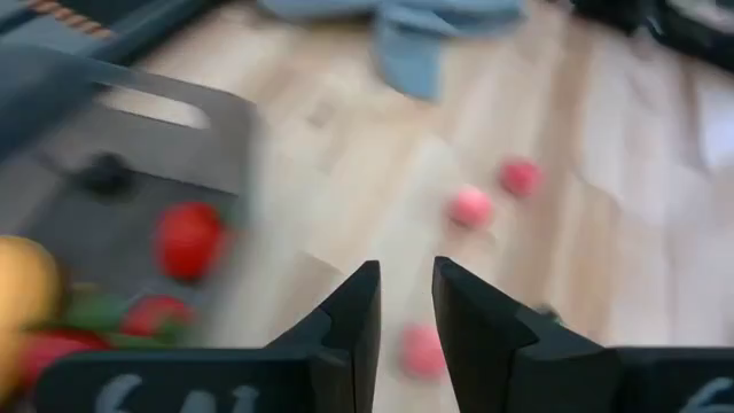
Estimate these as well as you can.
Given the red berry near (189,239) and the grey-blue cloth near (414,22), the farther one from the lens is the grey-blue cloth.
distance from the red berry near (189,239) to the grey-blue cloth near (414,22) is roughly 11 inches
